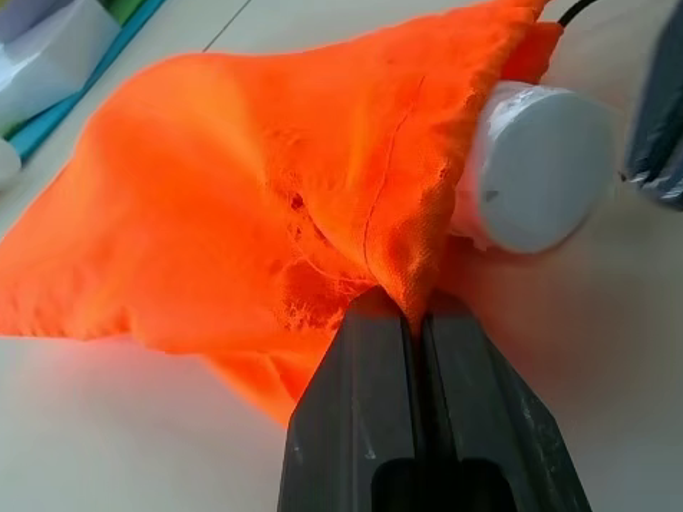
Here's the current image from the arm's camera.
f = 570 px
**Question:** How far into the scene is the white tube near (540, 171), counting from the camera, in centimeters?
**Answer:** Looks like 10.7cm.

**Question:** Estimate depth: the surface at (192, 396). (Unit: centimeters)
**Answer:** Roughly 16.0cm.

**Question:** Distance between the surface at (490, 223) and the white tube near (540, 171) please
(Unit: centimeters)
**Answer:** The distance is about 1.3cm.

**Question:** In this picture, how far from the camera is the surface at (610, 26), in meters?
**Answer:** That's 0.147m.

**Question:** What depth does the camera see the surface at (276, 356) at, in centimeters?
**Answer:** Depth: 13.3cm.

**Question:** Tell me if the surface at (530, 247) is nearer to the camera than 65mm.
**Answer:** no

